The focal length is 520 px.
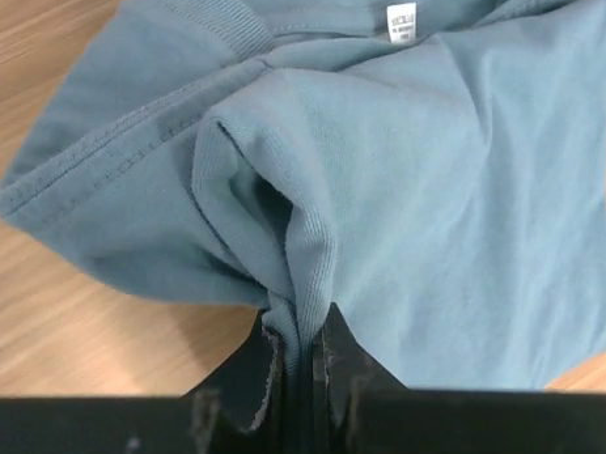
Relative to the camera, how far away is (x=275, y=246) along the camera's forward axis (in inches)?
5.45

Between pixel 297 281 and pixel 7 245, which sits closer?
pixel 297 281

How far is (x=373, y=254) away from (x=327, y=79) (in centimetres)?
6.6

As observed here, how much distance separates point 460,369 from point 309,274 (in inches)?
5.54

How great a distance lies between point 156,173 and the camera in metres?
0.153

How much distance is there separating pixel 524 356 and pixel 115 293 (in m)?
0.199

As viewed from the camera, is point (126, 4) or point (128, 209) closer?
point (128, 209)

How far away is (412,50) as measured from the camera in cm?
20.5

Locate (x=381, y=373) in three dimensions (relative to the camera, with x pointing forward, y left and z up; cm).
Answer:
(9.0, -1.4, -2.6)

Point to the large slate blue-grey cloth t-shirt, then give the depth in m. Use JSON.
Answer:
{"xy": [445, 190], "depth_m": 0.209}

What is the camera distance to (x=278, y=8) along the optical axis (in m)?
0.206

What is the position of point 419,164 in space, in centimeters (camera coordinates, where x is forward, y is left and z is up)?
(19.3, -4.4, 2.3)

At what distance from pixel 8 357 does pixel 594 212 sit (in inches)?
11.24

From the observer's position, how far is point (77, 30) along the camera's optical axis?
0.654 feet

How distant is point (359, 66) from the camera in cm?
19.5

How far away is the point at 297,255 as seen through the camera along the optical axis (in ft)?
0.415

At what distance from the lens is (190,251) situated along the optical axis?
16.2cm

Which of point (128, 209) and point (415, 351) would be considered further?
point (415, 351)
